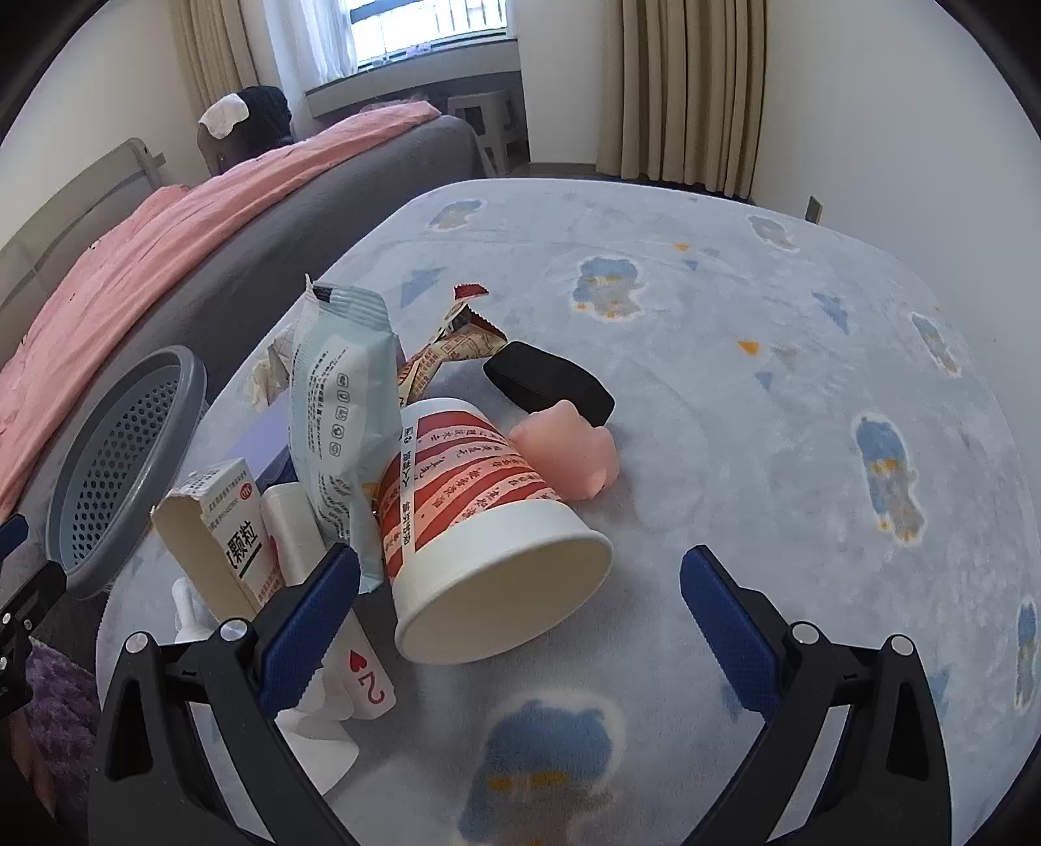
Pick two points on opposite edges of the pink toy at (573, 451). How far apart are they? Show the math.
Actual size ~ 4.1 cm
Opposite edges: (536, 412), (607, 488)
Size in the image = sqrt((607 - 536)**2 + (488 - 412)**2) = 104 px
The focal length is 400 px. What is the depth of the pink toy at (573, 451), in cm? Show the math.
Distance from the camera = focal length * actual size / size in the image = 400 * 4.1 / 104 = 15.8 cm
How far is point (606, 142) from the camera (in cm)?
137.8
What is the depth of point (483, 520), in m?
0.100
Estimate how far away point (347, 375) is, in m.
0.097
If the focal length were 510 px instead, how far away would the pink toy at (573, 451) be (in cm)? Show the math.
Distance from the camera = focal length * actual size / size in the image = 510 * 4.1 / 104 = 20.1 cm
